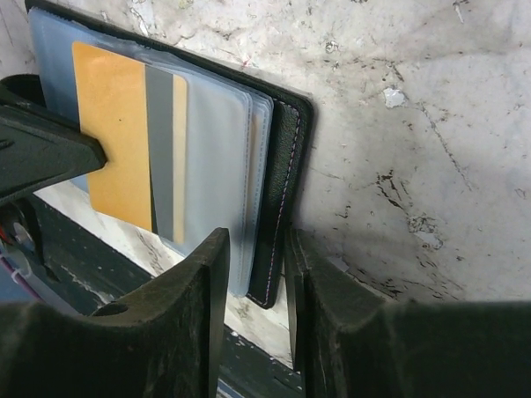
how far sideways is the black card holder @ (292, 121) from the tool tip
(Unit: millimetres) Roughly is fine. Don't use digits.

right twelve millimetres

